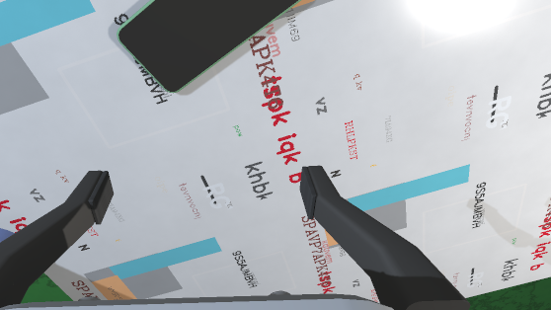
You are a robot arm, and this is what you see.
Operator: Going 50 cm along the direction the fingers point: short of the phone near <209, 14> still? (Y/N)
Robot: N
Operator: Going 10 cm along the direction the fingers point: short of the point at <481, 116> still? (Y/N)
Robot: Y
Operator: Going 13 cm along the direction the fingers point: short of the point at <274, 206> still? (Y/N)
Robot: Y
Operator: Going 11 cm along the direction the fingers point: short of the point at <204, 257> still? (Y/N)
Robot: Y
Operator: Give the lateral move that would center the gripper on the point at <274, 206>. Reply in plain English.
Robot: With respect to the gripper tips, the lateral displacement of the point at <274, 206> is 6.4 cm right.
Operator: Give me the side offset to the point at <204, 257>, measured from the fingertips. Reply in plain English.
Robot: The lateral move that lines the hand up with the point at <204, 257> is 2.6 cm left.
